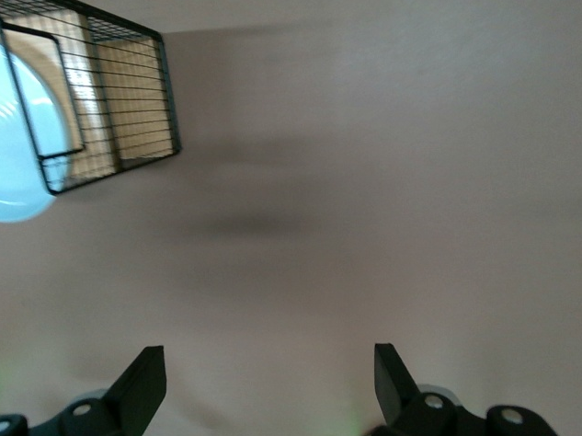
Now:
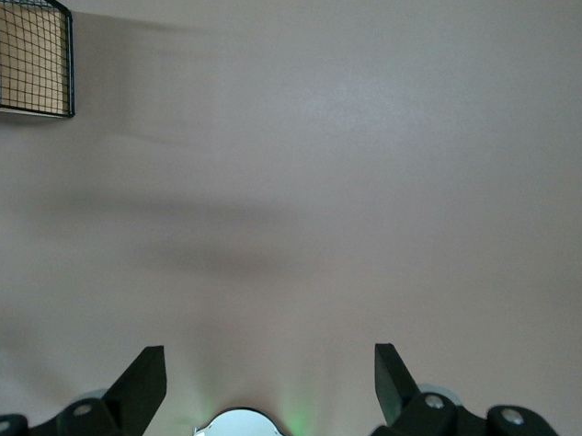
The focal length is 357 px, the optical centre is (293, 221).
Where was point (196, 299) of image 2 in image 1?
[333, 323]
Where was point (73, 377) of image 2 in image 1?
[218, 402]
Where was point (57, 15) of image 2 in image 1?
[148, 43]
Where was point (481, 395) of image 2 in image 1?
out of view
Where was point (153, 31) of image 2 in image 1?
[253, 37]
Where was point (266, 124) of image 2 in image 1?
[399, 124]
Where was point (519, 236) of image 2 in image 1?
out of view
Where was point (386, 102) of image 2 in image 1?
[561, 68]
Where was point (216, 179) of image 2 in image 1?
[345, 196]
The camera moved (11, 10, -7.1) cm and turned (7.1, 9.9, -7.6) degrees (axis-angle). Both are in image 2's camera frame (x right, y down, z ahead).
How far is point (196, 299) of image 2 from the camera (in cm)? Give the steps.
Match in image 1: (333, 323)
Lens distortion: small
With the camera's turn undone = (333, 323) rotated by (-7.1, -9.9, 7.6) degrees = (254, 373)
Parallax in y = 373 - 299 = 74 px
Pixels from centre = 373 - 221 = 152 px
Depth = (focal length × move down - pixels from centre × move ahead) / parallax = (357 × 10 - 152 × (-7.1)) / 74 = (3570 - (-1079.2)) / 74 = 4649.2 / 74 = 62.8 cm
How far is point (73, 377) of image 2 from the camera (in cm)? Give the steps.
Match in image 1: (218, 402)
Lens distortion: small
With the camera's turn undone = (218, 402) rotated by (-7.1, -9.9, 7.6) degrees = (111, 458)
Parallax in y = 458 - 377 = 81 px
Pixels from centre = 458 - 221 = 237 px
Depth = (focal length × move down - pixels from centre × move ahead) / parallax = (357 × 10 - 237 × (-7.1)) / 81 = (3570 - (-1682.7)) / 81 = 5252.7 / 81 = 64.8 cm
